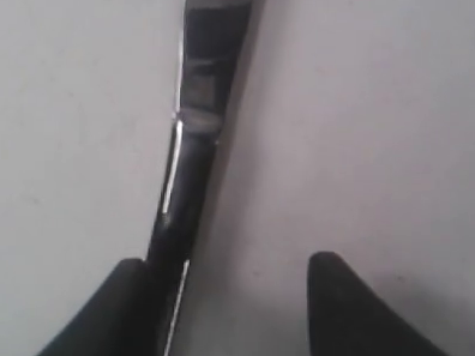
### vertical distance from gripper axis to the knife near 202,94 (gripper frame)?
up: 45 mm

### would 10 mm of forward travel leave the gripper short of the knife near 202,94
yep

